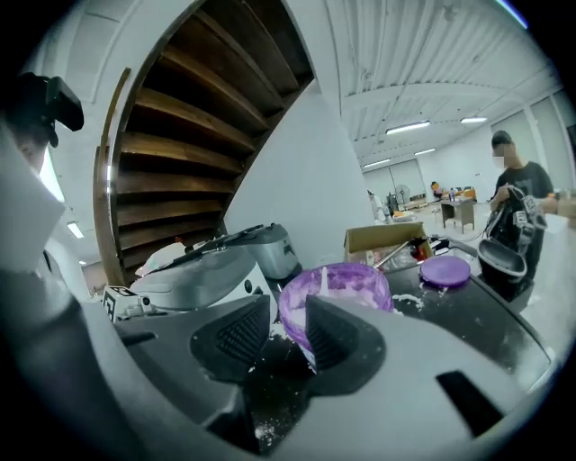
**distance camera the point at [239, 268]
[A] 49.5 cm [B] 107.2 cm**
[A]

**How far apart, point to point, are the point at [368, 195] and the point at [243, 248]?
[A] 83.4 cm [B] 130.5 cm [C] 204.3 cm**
[B]

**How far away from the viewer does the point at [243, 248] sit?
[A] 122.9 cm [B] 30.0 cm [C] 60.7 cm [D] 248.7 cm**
[C]

